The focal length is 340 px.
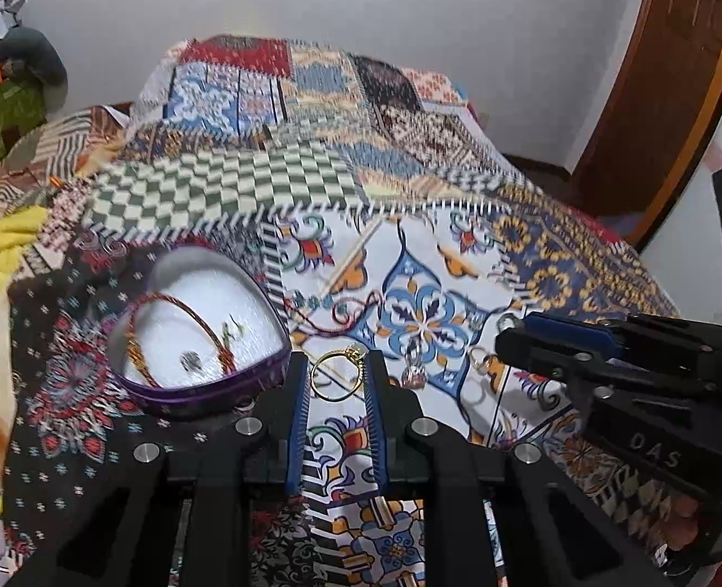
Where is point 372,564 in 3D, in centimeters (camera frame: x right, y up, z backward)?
(0.8, -12.7, -12.1)

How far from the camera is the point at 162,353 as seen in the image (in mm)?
155

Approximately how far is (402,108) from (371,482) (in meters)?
0.687

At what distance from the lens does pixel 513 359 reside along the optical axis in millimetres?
149

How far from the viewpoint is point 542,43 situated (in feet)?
4.077

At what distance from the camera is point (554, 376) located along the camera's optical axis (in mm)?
129

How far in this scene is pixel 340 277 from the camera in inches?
9.46

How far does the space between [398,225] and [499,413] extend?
0.160 metres

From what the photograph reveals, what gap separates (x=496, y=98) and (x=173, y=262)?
189.6cm

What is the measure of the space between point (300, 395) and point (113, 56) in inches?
65.30

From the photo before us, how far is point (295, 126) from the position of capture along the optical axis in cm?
47.3

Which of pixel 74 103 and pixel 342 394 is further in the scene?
pixel 74 103

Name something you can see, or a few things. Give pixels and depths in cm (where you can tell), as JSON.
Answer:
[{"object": "purple heart-shaped tin", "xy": [206, 396], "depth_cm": 14.7}, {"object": "gold metal ring", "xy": [338, 375]}]

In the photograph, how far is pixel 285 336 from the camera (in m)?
0.171

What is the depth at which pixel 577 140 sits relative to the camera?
5.869ft

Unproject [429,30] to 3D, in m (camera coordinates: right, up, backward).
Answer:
(0.336, 1.183, -1.173)

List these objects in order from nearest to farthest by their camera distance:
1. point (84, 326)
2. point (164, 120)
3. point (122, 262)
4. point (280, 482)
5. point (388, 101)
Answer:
point (280, 482)
point (84, 326)
point (122, 262)
point (164, 120)
point (388, 101)

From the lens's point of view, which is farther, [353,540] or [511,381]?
[511,381]
